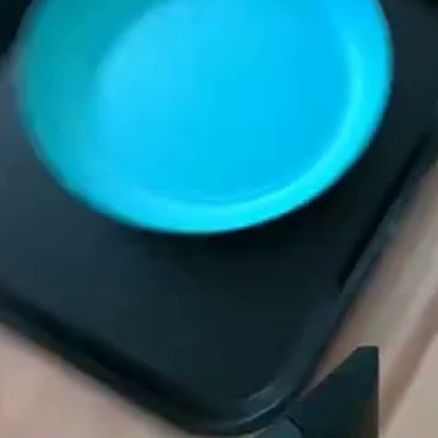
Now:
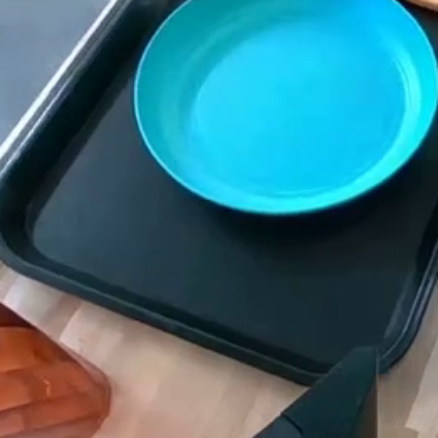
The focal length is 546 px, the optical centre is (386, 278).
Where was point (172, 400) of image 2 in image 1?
[31, 418]
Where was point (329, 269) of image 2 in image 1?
[226, 294]
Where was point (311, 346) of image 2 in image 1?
[190, 381]
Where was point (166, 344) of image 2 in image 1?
[34, 355]
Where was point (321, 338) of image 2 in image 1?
[203, 373]
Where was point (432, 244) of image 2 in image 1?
[346, 282]
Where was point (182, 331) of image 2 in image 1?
[45, 349]
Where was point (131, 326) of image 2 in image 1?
out of view
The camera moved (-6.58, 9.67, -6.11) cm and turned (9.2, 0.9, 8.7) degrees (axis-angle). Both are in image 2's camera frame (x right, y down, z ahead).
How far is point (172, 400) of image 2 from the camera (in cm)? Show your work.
Same point in image 1: (31, 418)
Lens distortion: too large to triangulate
Depth by eye ~ 39.7 cm
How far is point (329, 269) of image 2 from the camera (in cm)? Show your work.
Same point in image 1: (226, 294)
Lens distortion: small
Corrected for the turn = (226, 294) rotated by (-9.2, -0.9, -8.7) degrees = (224, 408)
Shift in y = 408 - 269 = 139 px
Pixels from centre = 408 - 278 = 130 px
Depth = (focal length * move down - pixels from centre * move ahead) / shift = (546 * 9.67 - 130 * (-6.11)) / 139 = (5279.82 - (-794.3)) / 139 = 6074.12 / 139 = 43.7 cm
